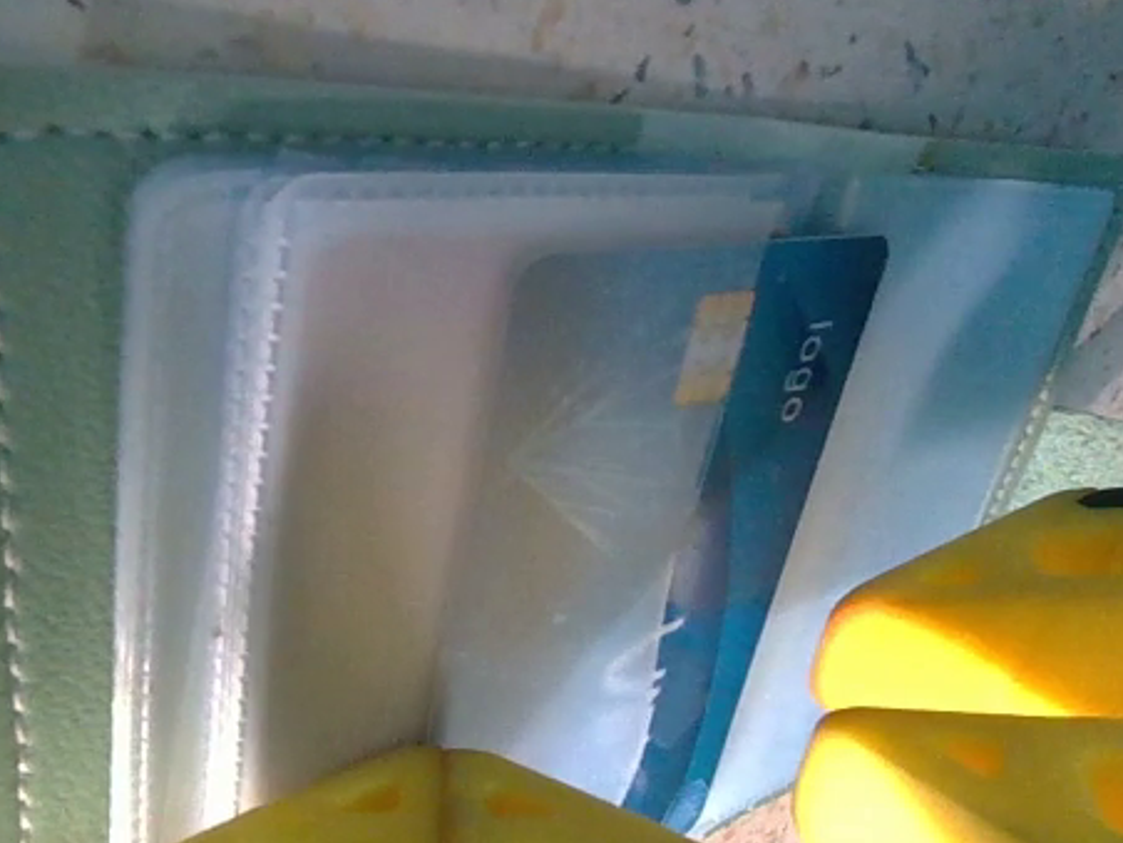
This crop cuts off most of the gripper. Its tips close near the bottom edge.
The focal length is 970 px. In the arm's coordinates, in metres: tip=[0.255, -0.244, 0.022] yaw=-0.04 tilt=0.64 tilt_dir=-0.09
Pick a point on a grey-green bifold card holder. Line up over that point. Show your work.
Grey-green bifold card holder: at (33, 157)
Spot straight below the gripper: (372, 729)
Gap right in the image ≈ -0.024 m
Gap up in the image ≈ 0.063 m
Image right, in the arm's axes = (cos(yaw), sin(yaw)) = (cos(-0.04), sin(-0.04)) = (0.999, -0.040)
Image up, in the arm's axes = (-sin(yaw), cos(yaw)) = (0.040, 0.999)
Move = gap right · image right + gap up · image up = -0.024 · (0.999, -0.040) + 0.063 · (0.040, 0.999) = (-0.021, 0.064) m
New position = tip + move = (0.255, -0.244) + (-0.021, 0.064) = (0.234, -0.180) m
Distance to move = √((-0.021)² + 0.064²) = 0.067 m
Lined up already (within 0.02 m)? 0.067 ≥ 0.02, so no
